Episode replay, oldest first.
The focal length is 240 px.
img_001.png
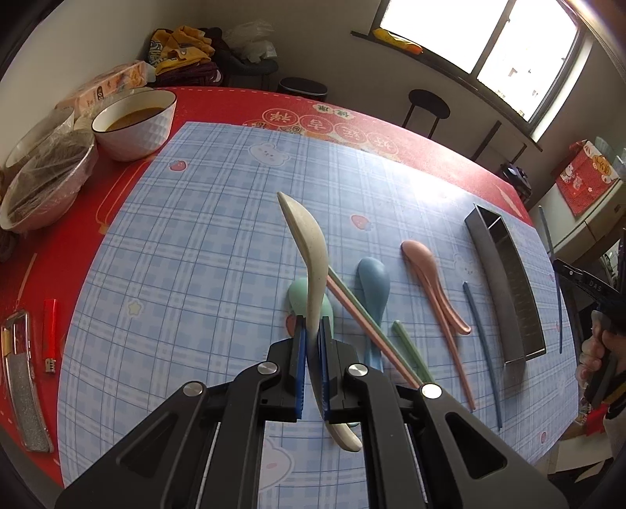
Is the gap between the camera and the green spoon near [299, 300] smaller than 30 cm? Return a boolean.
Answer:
True
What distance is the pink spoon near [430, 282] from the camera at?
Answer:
~27.1 cm
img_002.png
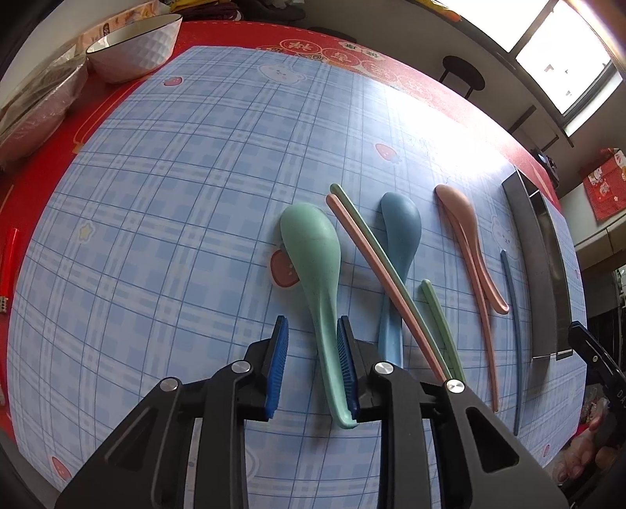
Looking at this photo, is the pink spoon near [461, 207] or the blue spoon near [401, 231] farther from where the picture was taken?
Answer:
The pink spoon
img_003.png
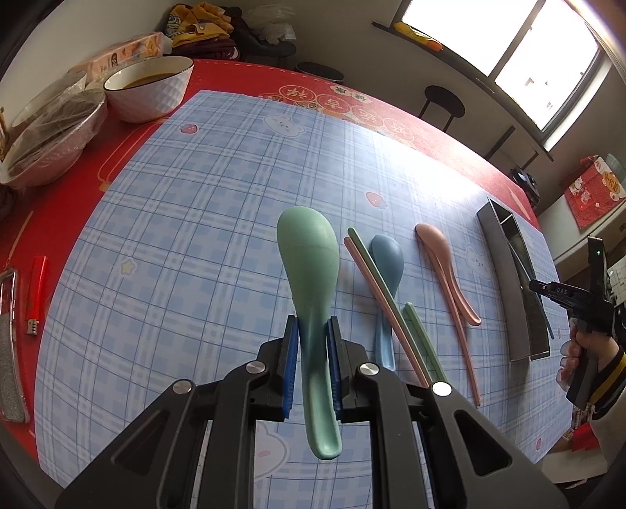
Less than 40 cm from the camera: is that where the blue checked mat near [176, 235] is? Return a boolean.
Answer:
True
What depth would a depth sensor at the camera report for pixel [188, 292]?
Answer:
~17.4 cm
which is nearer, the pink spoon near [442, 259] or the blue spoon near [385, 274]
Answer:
The blue spoon
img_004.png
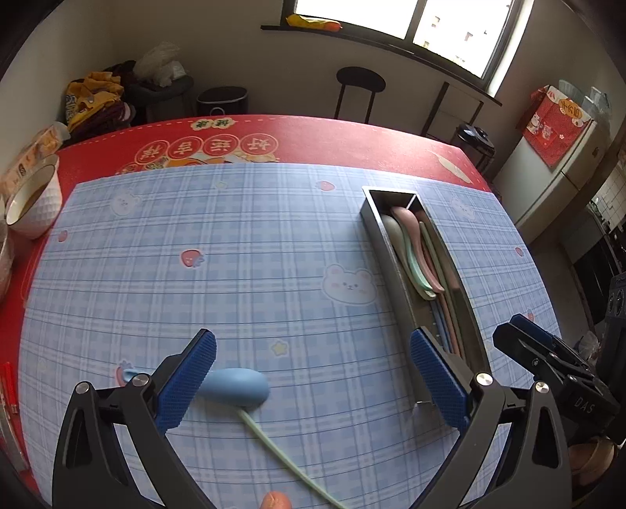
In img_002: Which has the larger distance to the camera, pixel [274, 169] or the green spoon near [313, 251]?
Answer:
Pixel [274, 169]
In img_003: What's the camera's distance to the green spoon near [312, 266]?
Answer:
~12.2 cm
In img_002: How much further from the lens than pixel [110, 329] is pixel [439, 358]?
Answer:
~3.6 cm
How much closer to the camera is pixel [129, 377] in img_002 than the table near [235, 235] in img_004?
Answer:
18.5 cm
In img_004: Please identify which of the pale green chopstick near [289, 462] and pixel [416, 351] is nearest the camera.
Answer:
Pixel [416, 351]
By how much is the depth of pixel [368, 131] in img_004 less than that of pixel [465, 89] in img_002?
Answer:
30.7 cm
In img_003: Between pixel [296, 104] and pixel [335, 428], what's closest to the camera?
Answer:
Pixel [335, 428]
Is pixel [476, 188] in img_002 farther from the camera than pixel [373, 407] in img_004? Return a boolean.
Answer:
True
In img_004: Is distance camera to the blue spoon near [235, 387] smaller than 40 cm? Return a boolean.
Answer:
True
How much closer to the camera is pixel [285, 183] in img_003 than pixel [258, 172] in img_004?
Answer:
10.2 cm
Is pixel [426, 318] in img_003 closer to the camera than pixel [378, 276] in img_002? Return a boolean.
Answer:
False
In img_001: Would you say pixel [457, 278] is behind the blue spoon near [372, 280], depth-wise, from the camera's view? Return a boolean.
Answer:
True
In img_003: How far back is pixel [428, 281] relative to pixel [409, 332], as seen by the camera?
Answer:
~5.1 cm
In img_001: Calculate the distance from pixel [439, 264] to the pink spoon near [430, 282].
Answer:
~4.9 cm
